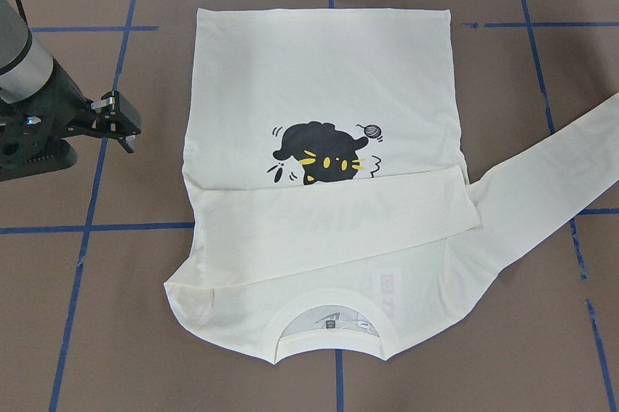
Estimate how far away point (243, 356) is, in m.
0.740
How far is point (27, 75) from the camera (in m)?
0.462
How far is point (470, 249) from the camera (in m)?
0.811
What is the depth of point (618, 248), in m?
0.841
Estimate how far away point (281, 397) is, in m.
0.722
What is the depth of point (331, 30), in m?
0.988
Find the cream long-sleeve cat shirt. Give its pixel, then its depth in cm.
(332, 197), 84.1 cm
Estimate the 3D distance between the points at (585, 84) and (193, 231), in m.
0.763
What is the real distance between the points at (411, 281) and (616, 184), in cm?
40.6
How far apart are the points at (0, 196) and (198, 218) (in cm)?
32.8
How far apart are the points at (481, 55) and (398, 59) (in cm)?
16.6
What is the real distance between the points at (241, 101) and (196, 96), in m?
0.080
